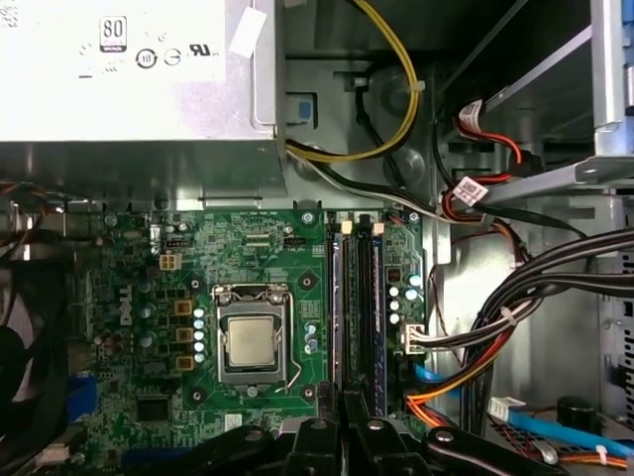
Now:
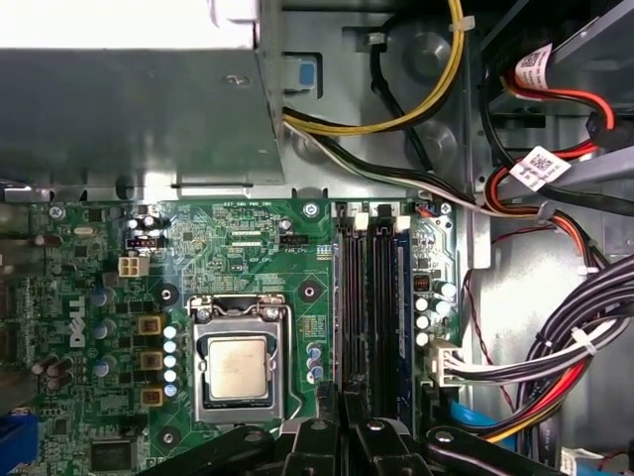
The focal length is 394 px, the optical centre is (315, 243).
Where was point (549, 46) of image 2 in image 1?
[480, 100]
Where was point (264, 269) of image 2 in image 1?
[271, 264]
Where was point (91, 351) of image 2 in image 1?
[136, 328]
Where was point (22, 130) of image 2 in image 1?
[115, 170]
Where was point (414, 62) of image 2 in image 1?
[390, 100]
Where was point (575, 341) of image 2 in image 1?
[502, 316]
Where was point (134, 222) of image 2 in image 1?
[171, 228]
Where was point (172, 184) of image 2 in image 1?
[199, 198]
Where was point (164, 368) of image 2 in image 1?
[194, 340]
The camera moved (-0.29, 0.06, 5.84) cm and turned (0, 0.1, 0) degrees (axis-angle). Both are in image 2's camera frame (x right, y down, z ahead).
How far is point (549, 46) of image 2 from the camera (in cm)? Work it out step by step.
In image 1: (480, 100)
Lens distortion: small
With the camera's turn undone = (480, 100) rotated by (0, -0.1, 0) degrees = (479, 100)
Disparity in x = 479 - 549 = -70 px
Pixels from centre = 479 - 315 = 164 px
Depth = (focal length · move right - pixels from centre · move ahead) / disparity = (394 · (-0.29) - 164 · 5.84) / (-70) = (-114.26 - 957.76) / (-70) = -1072.02 / (-70) = 15.3 cm
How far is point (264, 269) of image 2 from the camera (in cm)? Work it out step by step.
In image 1: (271, 264)
Lens distortion: small
With the camera's turn undone = (271, 264) rotated by (0, -0.1, 0) degrees = (270, 264)
Disparity in x = 270 - 264 = 6 px, too small to triangulate
Depth by eye ≈ 20.9 cm
